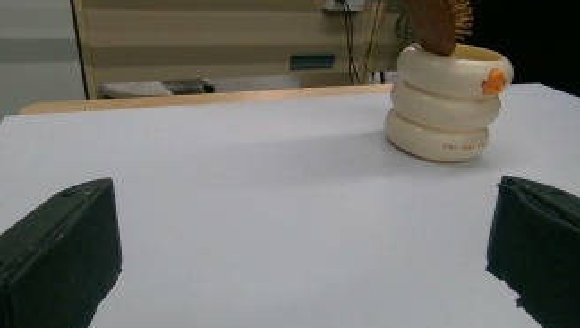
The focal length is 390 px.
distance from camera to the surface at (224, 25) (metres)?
approx. 1.472 metres
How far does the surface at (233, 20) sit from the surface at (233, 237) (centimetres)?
approx. 136.5 centimetres
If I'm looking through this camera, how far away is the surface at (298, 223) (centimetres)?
approx. 28.1 centimetres
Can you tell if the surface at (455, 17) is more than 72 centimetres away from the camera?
no
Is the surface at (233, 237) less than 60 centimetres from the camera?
yes
